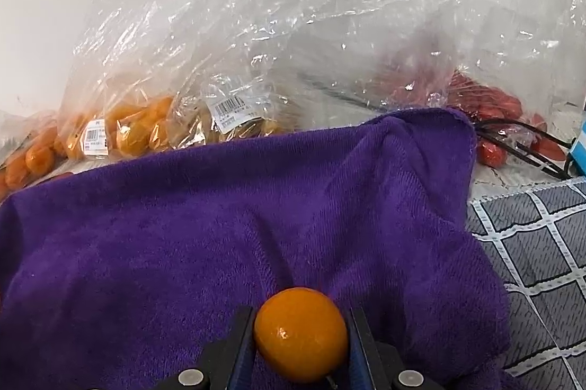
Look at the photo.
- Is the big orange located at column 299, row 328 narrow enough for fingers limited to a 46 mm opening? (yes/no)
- yes
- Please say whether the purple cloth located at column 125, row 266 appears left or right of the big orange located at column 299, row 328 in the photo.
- left
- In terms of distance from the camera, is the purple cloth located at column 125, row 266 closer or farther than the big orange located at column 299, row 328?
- farther
